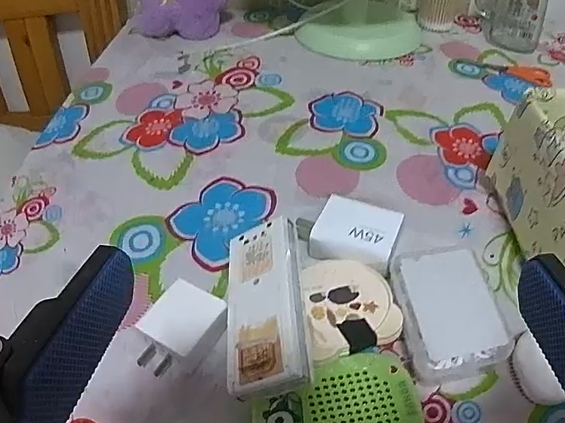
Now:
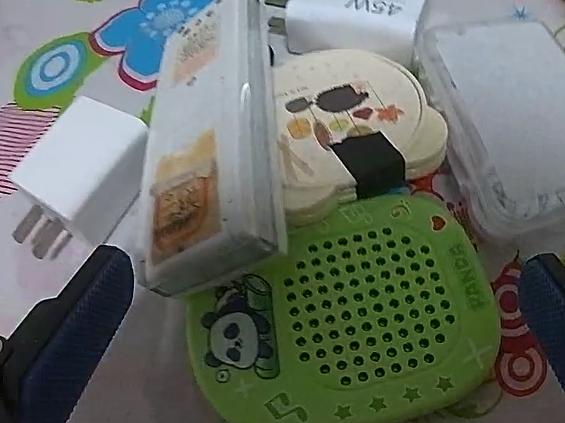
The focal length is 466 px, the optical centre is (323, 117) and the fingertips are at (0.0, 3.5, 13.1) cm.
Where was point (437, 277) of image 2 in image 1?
[391, 398]
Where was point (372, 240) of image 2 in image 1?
[356, 377]
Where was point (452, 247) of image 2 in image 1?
[400, 382]
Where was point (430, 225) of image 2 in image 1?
[389, 370]
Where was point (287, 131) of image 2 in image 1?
[310, 314]
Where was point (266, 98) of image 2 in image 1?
[300, 294]
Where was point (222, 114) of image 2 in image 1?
[281, 309]
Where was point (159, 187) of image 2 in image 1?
[242, 344]
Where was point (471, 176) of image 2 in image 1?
[414, 345]
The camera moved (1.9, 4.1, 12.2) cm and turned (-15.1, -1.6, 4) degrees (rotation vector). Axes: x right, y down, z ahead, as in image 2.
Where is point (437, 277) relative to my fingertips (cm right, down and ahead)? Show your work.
In image 1: (391, 398)
Lens distortion: too large to triangulate
Depth ~ 13.1 cm
Right of the camera ~ 3.4 cm
Down from the camera ~ 4.8 cm
From the fingertips = (right, down, depth) - fingertips = (3.4, 4.8, 13.1) - (0.0, 3.5, 13.1) = (3.4, 1.3, 0.0) cm
Between the fingers? maybe
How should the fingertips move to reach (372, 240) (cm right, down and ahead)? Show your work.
In image 1: (356, 377)
Lens distortion: too large to triangulate
Depth ~ 13.9 cm
Right of the camera = (x - centre x) * depth / focal length = (372 - 323) * 13.9 / 466 = 1.5 cm
Down from the camera = (y - centre y) * depth / focal length = (240 - 117) * 13.9 / 466 = 3.7 cm
From the fingertips = (right, down, depth) - fingertips = (1.5, 3.7, 13.9) - (0.0, 3.5, 13.1) = (1.5, 0.2, 0.8) cm
Between the fingers? maybe
